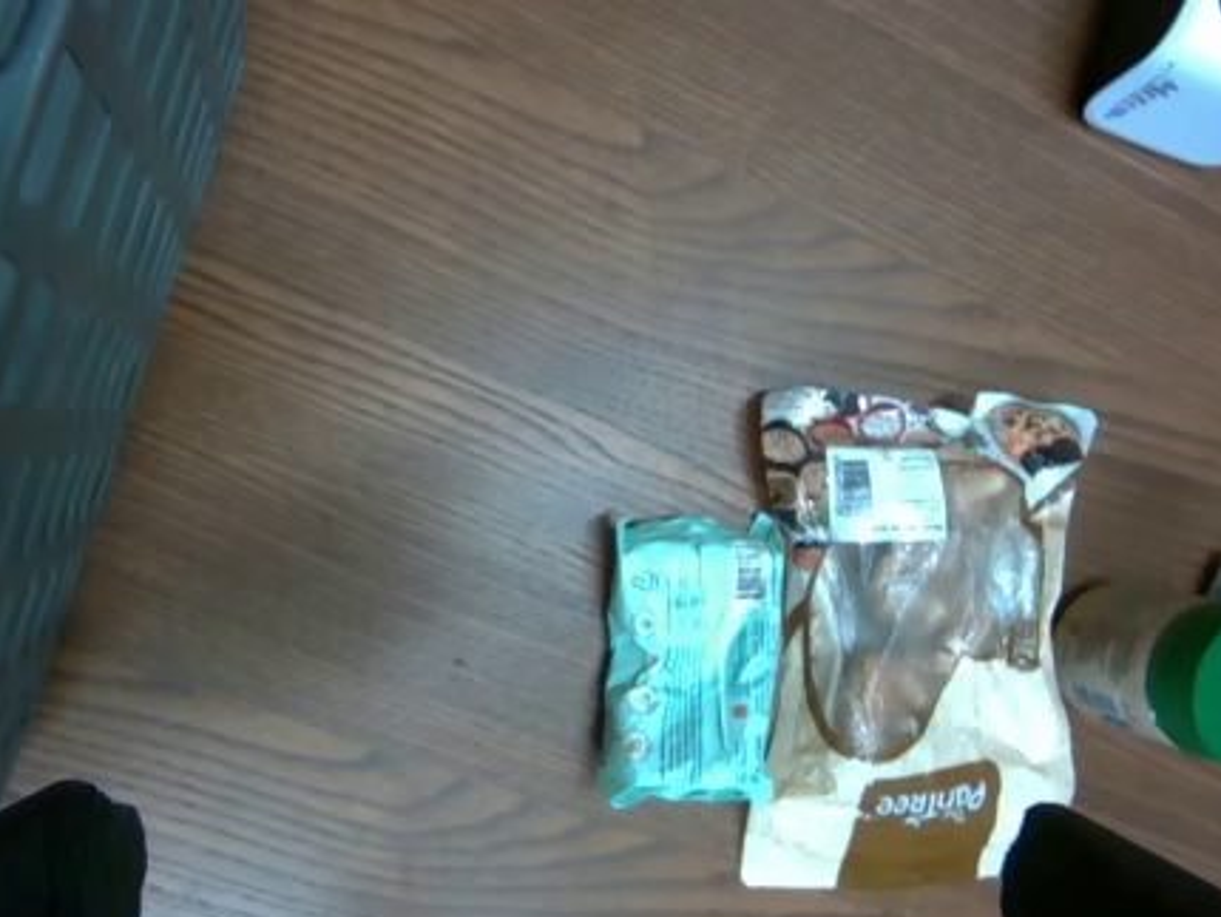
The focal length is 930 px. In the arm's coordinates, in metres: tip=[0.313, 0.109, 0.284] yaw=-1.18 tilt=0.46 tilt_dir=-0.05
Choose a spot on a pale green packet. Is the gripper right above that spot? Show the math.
Pale green packet: at (699, 569)
Where the gripper would land: (415, 566)
Error right in the image: about 0.115 m
Error up in the image: about 0.000 m
Image right, in the arm's axes = (cos(yaw), sin(yaw)) = (cos(-1.18), sin(-1.18)) = (0.381, -0.925)
Image up, in the arm's axes = (-sin(yaw), cos(yaw)) = (0.925, 0.381)
Move = error right * image right + error up * image up = 0.115 * (0.381, -0.925) + 0.000 * (0.925, 0.381) = (0.044, -0.106) m
Goal = tip + move = (0.313, 0.109) + (0.044, -0.106) = (0.357, 0.003) m
Length of the move = sqrt(0.044^2 + (-0.106)^2) = 0.115 m
Lined up (within 0.02 m)? 0.115 >= 0.02, so no
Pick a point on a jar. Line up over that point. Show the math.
Jar: at (1199, 671)
Where the gripper would land: (415, 566)
Error right in the image: about 0.302 m
Error up in the image: about -0.036 m
Image right, in the arm's axes = (cos(yaw), sin(yaw)) = (cos(-1.18), sin(-1.18)) = (0.381, -0.925)
Image up, in the arm's axes = (-sin(yaw), cos(yaw)) = (0.925, 0.381)
Move = error right * image right + error up * image up = 0.302 * (0.381, -0.925) + (-0.036) * (0.925, 0.381) = (0.082, -0.293) m
Goal = tip + move = (0.313, 0.109) + (0.082, -0.293) = (0.395, -0.184) m
Length of the move = sqrt(0.082^2 + (-0.293)^2) = 0.304 m
Lined up before moving (within 0.02 m)? 0.304 >= 0.02, so no
